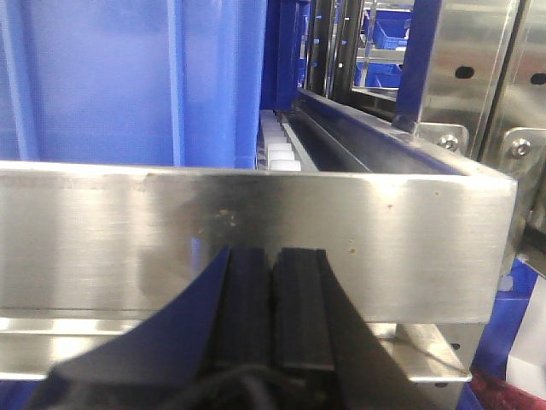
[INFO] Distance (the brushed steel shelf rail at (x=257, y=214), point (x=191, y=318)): 10 cm
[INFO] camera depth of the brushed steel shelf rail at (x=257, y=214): 17 cm
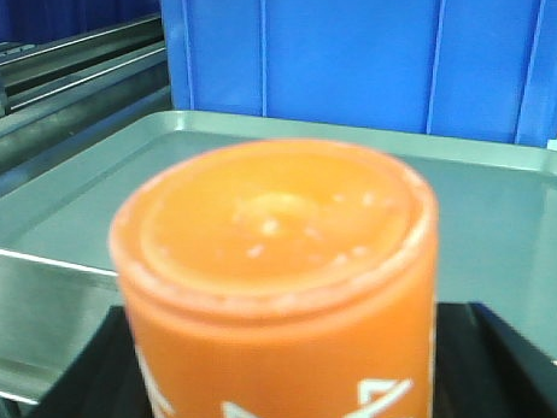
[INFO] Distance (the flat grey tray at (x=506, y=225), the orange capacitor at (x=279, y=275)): 34 cm
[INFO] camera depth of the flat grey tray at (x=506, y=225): 38 cm
